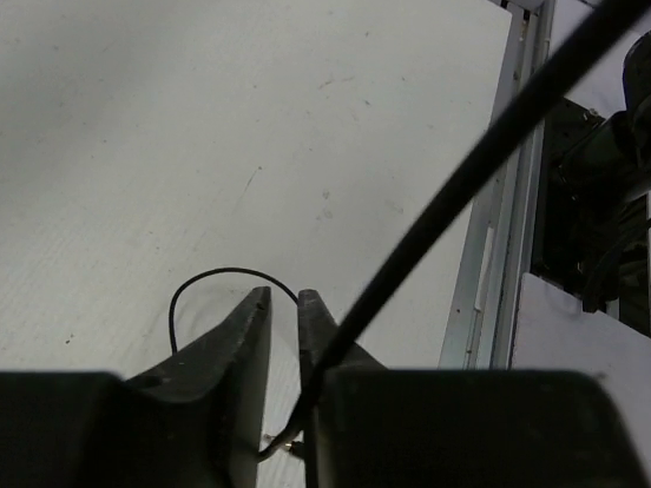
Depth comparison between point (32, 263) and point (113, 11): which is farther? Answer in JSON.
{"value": "point (113, 11)"}
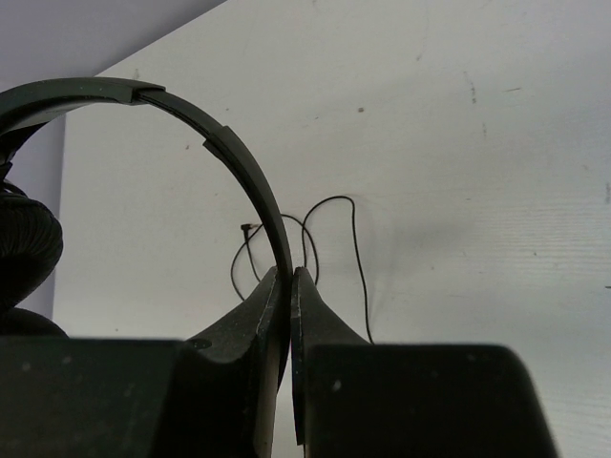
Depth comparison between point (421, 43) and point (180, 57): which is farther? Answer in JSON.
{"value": "point (180, 57)"}
